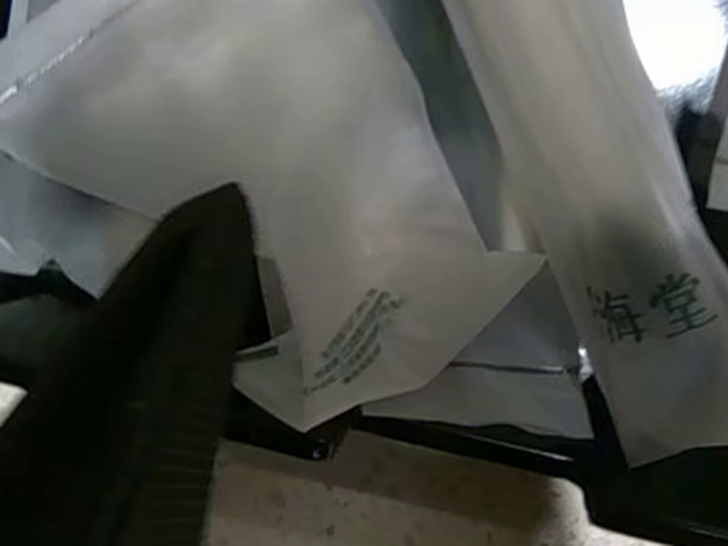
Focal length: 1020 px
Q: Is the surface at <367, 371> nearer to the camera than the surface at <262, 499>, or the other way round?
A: The surface at <367, 371>.
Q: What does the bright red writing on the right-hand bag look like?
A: The writing is green, not red; it's Chinese characters.
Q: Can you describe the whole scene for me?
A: Several pale, translucent bags hang or lie loosely over dark bars, some with green printing on them. A dark, ridged gripper finger reaches in from the lower left. A beige, speckled floor shows below.
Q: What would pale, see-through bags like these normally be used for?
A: Packaging and protecting goods
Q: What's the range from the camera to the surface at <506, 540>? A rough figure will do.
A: The camera is 22 cm from the surface at <506, 540>.
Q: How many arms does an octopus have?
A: Eight
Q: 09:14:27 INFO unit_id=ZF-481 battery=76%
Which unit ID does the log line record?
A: The log line records unit ID ZF-481.
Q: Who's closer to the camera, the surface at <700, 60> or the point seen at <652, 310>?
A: Going with the point seen at <652, 310>.
